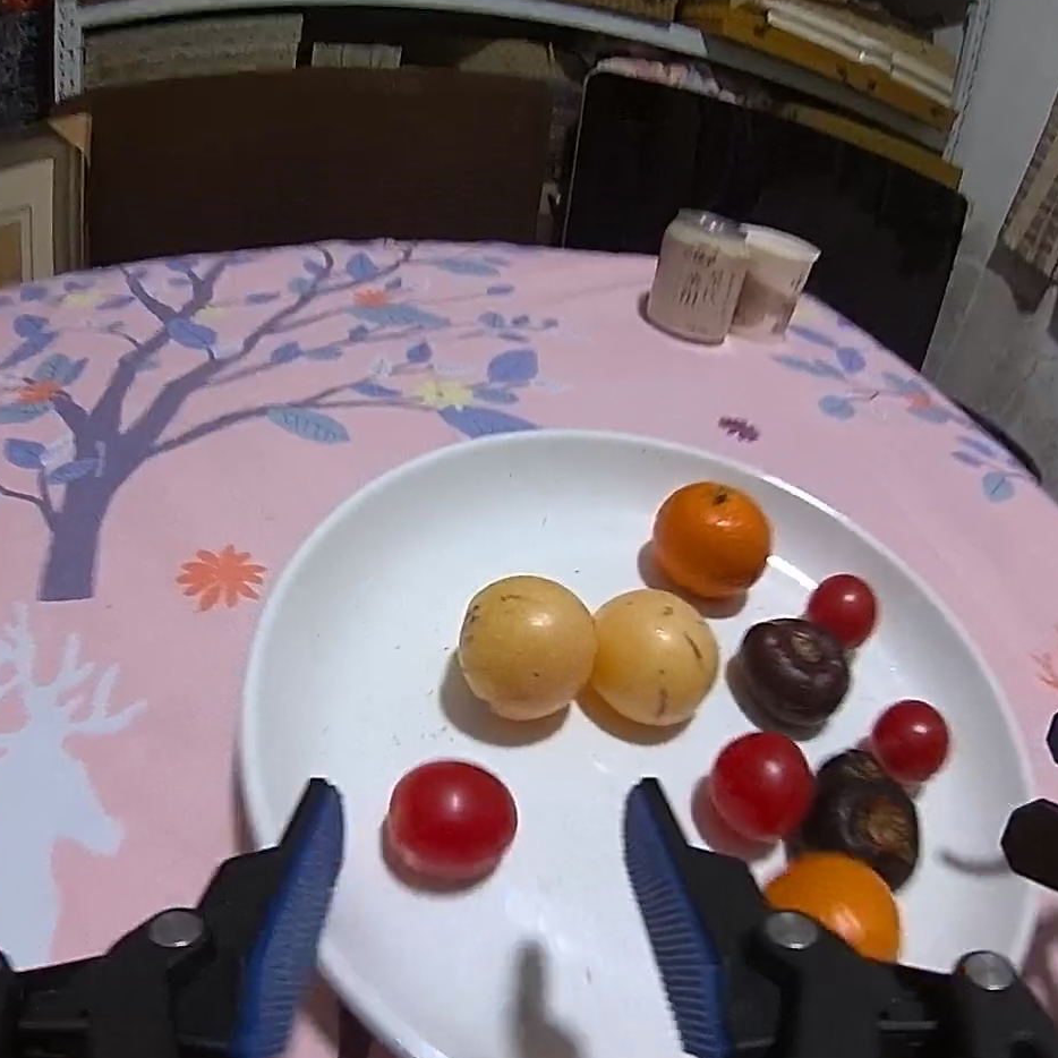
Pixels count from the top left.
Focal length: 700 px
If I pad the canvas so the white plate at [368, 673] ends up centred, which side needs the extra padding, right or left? left
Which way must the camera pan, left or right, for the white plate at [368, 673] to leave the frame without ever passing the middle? right
